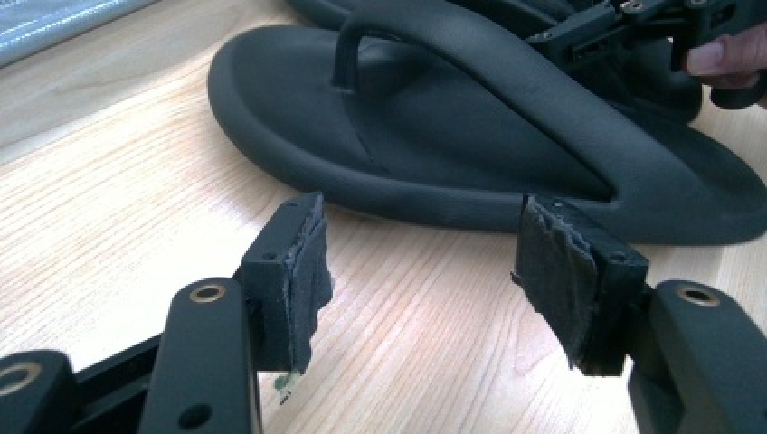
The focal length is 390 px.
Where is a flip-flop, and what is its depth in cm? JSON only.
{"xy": [435, 125], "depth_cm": 19.3}
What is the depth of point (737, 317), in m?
0.063
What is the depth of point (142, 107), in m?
0.173
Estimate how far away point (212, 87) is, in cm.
16.6
